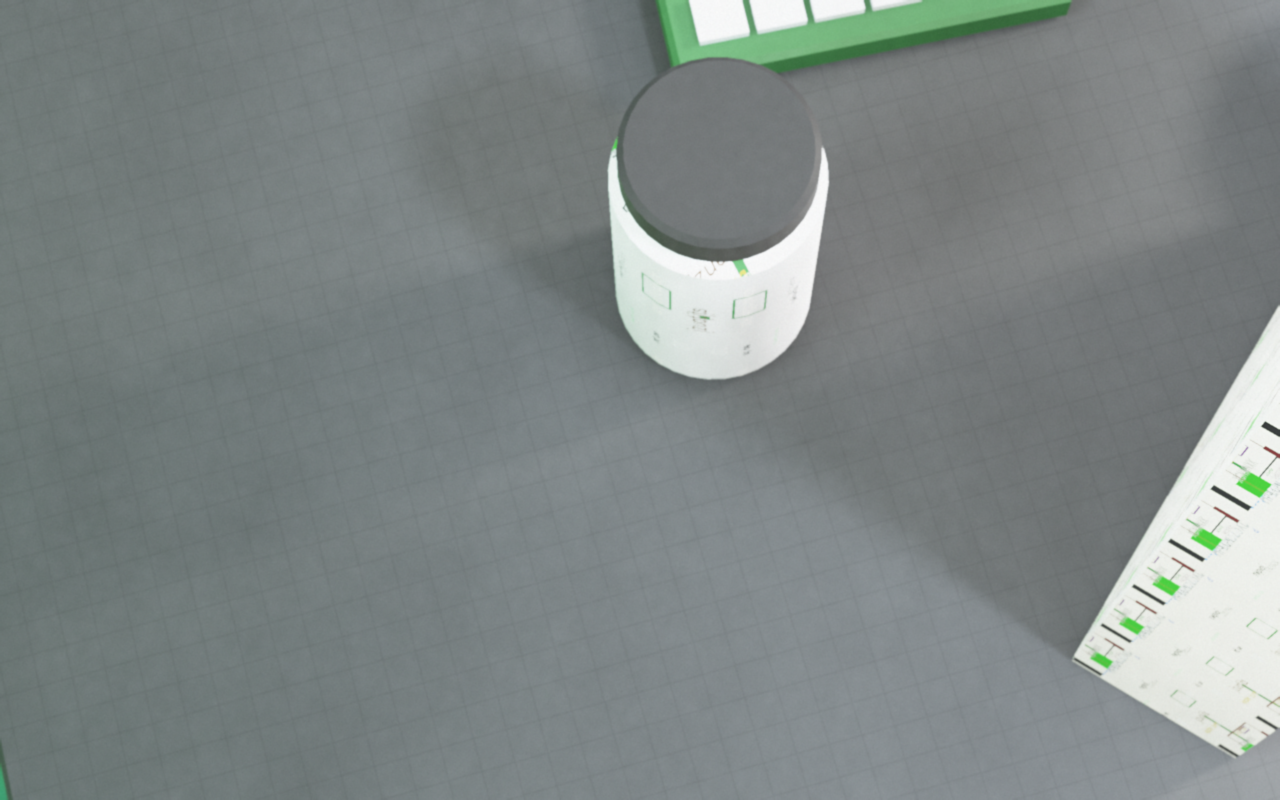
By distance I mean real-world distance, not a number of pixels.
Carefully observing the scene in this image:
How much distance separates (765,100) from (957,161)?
0.139 metres

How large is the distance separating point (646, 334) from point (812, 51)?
4.48 inches

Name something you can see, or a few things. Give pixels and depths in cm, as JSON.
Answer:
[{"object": "jar", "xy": [716, 215], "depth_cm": 67.0}]

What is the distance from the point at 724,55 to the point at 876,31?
0.049 m

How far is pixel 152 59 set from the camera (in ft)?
2.672

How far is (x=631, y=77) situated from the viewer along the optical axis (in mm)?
810

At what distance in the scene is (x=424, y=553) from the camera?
76.5cm

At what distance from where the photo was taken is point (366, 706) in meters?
0.752

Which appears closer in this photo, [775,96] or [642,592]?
[775,96]

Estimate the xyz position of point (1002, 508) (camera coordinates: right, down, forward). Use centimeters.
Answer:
(11.2, 3.3, 76.7)

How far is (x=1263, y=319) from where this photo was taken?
783 millimetres

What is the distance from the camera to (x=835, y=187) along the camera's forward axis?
79.8 centimetres

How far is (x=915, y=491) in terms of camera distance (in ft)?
2.522

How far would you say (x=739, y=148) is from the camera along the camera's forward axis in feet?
2.216

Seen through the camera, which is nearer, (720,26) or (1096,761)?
(1096,761)

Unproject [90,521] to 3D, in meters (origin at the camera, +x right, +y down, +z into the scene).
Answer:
(-0.170, 0.038, 0.770)

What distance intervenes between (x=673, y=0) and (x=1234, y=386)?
0.216 m

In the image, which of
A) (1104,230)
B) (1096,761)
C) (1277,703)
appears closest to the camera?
(1277,703)
